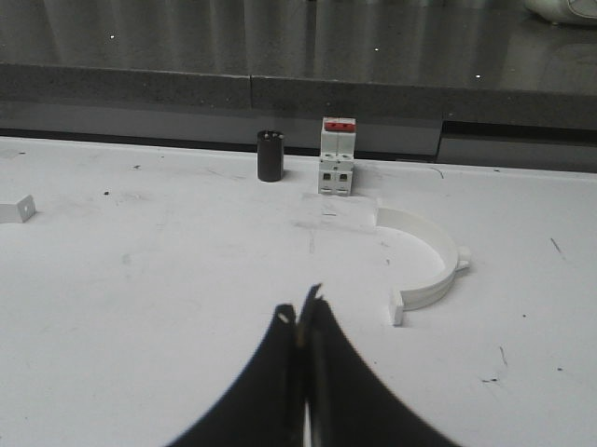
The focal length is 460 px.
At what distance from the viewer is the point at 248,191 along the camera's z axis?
1.630 ft

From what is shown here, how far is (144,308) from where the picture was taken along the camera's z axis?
34.4cm

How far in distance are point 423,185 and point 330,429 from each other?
0.477 metres

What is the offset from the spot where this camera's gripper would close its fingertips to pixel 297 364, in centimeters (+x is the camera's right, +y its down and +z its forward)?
(-0.3, -0.3, -2.8)

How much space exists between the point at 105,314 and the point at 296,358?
0.289m

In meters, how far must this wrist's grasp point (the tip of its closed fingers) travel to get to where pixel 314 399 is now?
0.032

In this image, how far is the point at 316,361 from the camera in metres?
0.086

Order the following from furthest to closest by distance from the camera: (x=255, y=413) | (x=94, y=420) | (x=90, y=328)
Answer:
(x=90, y=328)
(x=94, y=420)
(x=255, y=413)

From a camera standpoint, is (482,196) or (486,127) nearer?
(482,196)

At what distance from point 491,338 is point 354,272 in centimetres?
11.4

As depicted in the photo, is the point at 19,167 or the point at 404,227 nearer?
the point at 404,227

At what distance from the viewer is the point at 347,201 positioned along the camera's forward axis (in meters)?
0.484

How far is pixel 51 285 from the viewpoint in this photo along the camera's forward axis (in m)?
0.363

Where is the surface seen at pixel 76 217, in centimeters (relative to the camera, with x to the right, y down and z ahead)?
(-21.0, 0.5, 44.4)

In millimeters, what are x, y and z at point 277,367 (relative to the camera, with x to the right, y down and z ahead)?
(-3, 28, 83)

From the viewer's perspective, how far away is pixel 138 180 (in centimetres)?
50.9

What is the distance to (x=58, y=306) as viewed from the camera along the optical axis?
1.126ft

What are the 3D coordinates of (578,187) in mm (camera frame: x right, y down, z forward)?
(319, -28, 523)

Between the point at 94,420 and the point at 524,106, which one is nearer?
the point at 94,420

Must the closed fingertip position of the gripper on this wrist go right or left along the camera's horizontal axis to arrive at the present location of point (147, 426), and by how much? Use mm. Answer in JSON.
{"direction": "left", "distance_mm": 87}

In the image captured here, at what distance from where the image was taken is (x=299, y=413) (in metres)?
0.092

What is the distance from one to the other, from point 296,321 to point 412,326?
25.7cm

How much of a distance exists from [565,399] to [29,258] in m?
0.412

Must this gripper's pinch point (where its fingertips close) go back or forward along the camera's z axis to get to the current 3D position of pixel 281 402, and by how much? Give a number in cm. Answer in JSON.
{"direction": "back", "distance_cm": 4.4}

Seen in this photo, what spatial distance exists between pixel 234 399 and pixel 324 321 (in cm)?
3.2

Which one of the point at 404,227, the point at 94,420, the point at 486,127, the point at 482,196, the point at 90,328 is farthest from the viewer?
the point at 486,127

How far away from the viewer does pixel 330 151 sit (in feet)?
1.573
